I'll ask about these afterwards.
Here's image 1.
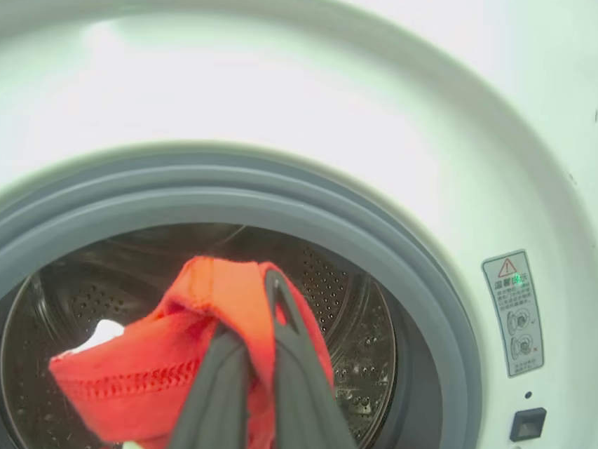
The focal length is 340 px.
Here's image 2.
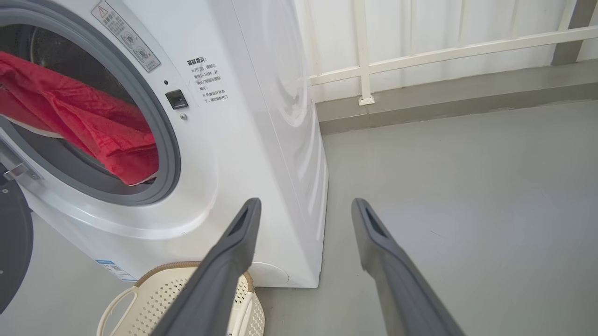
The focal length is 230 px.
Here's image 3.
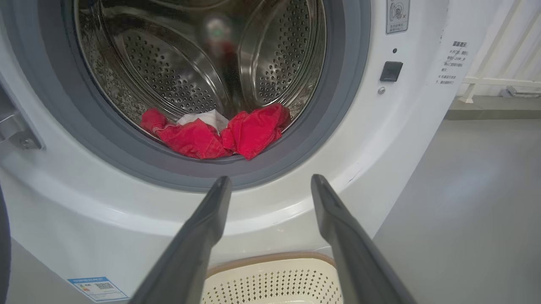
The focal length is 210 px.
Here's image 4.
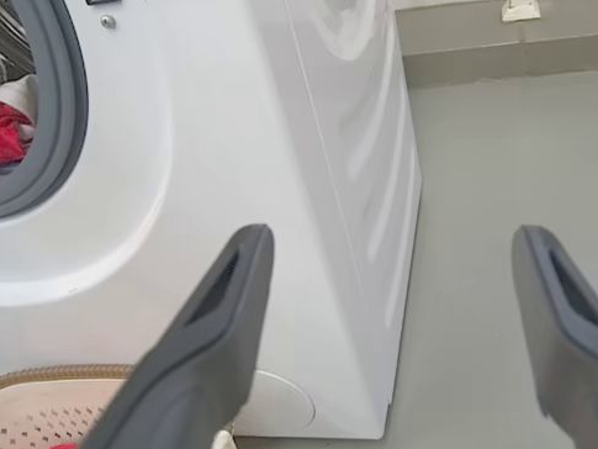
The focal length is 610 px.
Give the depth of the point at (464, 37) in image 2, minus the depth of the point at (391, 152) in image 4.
0.221 m.
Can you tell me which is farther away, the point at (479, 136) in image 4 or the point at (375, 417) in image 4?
The point at (479, 136) in image 4.
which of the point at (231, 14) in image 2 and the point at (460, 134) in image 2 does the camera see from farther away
The point at (460, 134) in image 2.
